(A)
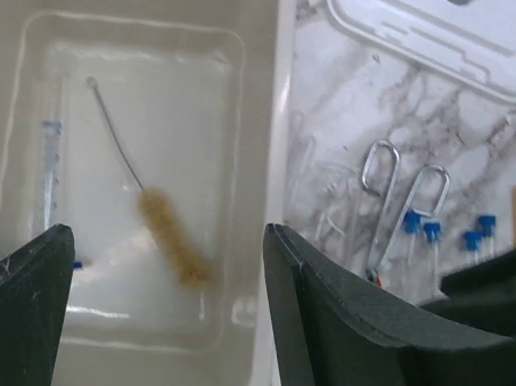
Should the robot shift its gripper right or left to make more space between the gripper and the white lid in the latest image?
Left.

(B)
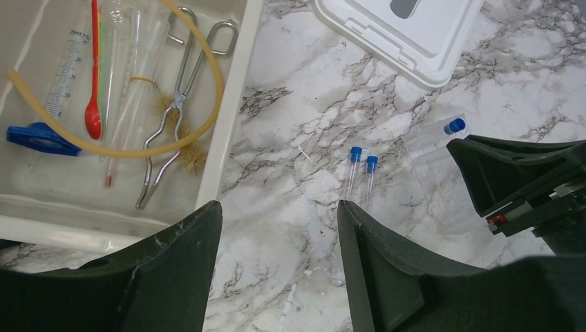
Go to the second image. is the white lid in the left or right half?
Right.

